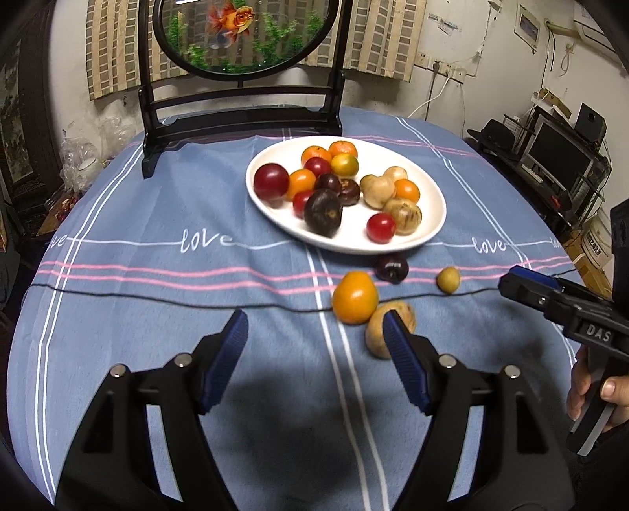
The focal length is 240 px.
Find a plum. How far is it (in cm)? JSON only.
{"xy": [390, 268], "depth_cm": 21.8}
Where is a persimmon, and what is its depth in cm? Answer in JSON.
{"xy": [354, 297], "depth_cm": 18.0}
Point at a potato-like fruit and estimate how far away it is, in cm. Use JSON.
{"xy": [375, 334], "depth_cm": 16.8}
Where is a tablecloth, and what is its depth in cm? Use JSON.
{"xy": [157, 298], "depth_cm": 18.2}
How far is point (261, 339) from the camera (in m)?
0.179
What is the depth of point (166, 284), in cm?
19.5
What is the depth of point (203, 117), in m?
0.353
